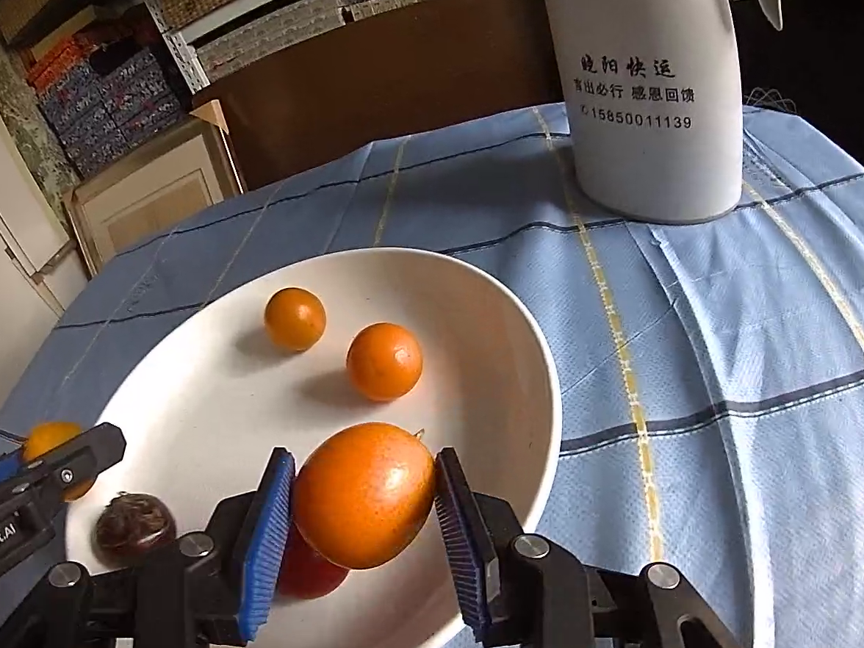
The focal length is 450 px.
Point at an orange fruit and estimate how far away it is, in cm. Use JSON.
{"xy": [364, 487], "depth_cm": 10.5}
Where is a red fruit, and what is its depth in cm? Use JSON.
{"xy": [307, 573], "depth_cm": 14.4}
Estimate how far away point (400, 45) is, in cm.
87.6
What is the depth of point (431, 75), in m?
0.912
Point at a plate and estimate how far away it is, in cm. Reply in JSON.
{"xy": [205, 411], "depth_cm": 26.9}
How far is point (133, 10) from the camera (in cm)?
117.2
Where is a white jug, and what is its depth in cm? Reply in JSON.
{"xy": [638, 3], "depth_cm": 16.5}
